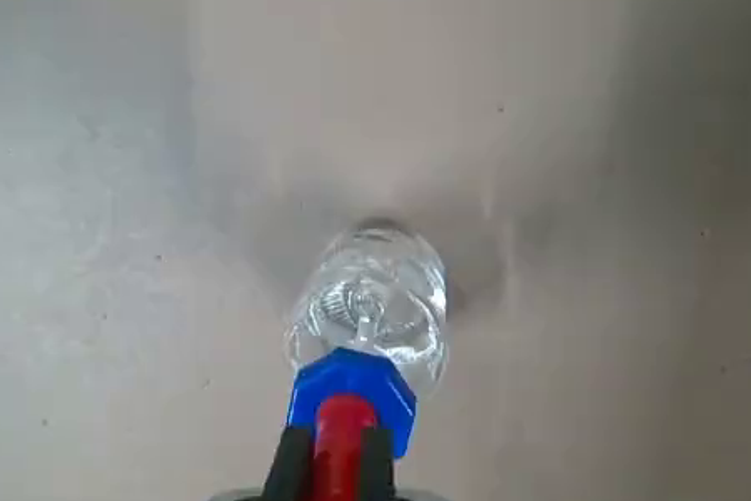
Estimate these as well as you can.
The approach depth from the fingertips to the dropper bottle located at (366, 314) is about 58 millimeters.
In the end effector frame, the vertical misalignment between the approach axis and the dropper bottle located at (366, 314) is 21 millimeters up.
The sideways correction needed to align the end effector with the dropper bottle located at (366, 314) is 5 millimeters to the right.
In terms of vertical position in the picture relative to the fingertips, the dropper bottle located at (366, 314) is further up.
